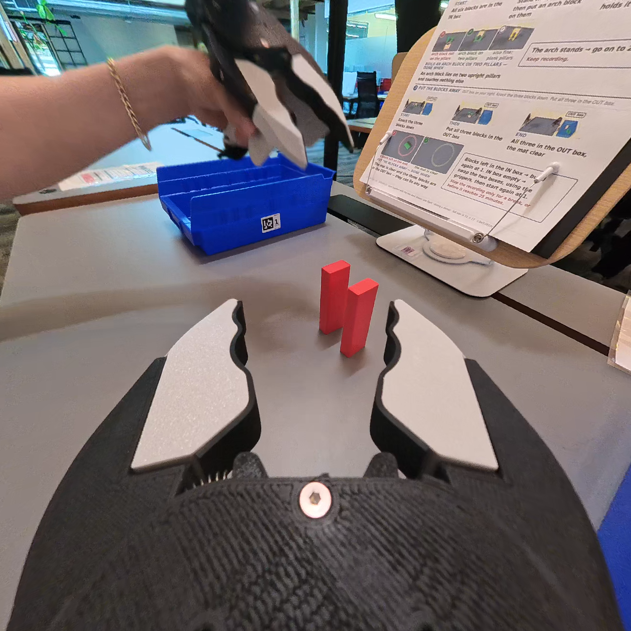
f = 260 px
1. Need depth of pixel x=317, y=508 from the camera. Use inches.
2.1 in
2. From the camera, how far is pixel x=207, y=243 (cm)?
44.9 cm
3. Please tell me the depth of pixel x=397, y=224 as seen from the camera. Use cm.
58.1 cm
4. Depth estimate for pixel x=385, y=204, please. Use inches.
15.7 in
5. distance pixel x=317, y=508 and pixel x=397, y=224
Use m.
0.607 m
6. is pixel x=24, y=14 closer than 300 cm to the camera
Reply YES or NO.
NO
